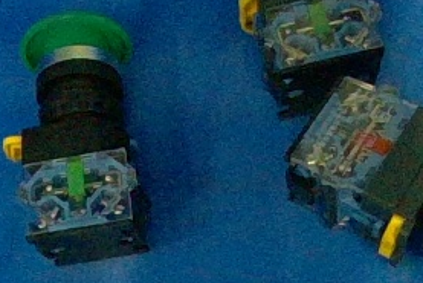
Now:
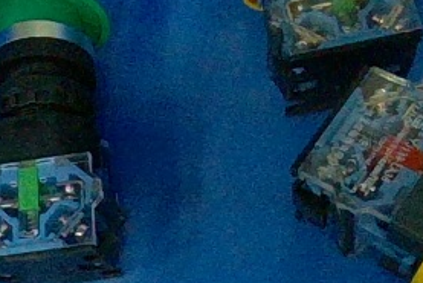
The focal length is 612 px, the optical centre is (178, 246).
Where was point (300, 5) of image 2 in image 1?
[287, 29]
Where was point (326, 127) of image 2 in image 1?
[311, 123]
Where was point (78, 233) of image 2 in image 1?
[117, 212]
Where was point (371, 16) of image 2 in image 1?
[344, 36]
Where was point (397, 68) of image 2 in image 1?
[366, 77]
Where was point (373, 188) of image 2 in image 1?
[349, 169]
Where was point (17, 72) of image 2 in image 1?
[61, 87]
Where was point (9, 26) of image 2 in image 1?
[53, 51]
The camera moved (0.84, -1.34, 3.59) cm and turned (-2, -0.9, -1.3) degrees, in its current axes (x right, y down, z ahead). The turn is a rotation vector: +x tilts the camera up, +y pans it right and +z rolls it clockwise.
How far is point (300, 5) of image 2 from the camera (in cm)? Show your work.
In image 1: (287, 29)
Lens distortion: small
Corrected for the turn = (287, 29) rotated by (2, 0.9, 1.3) degrees = (304, 7)
Parallax in x = 304 - 300 = 4 px, too small to triangulate
Depth: about 14.8 cm
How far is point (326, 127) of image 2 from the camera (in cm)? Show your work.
In image 1: (311, 123)
Lens distortion: small
Corrected for the turn = (311, 123) rotated by (2, 0.9, 1.3) degrees = (325, 103)
Parallax in y = 103 - 127 = -24 px
Pixels from centre = 103 - 246 = -143 px
Depth = (focal length * move down - pixels from centre * move ahead) / parallax = (612 * (-1.34) - (-143) * 3.59) / (-24) = (-820.08 - (-513.37)) / (-24) = -306.71 / (-24) = 12.8 cm
